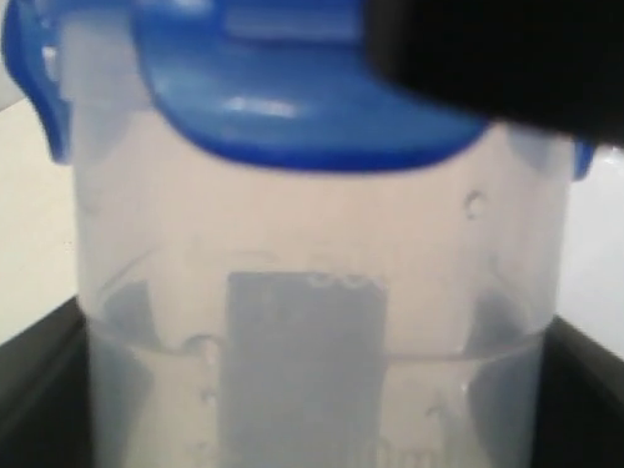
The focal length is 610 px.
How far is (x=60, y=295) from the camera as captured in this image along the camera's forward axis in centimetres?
30.3

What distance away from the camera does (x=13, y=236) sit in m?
0.347

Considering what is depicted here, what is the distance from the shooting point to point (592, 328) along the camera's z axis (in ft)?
0.786

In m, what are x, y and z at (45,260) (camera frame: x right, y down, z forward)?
(-0.139, 0.013, 0.326)

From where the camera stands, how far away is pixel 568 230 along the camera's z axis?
280 mm

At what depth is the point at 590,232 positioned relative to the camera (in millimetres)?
277

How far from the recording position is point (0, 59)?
490mm

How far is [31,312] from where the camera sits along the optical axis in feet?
0.975

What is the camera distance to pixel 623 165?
307 millimetres

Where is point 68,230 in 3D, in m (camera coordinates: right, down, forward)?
(-0.134, -0.002, 0.343)

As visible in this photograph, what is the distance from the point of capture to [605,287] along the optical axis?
0.253m

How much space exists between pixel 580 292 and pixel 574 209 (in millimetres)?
52

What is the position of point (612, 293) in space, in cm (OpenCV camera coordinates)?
(12.1, 2.4, 25.1)
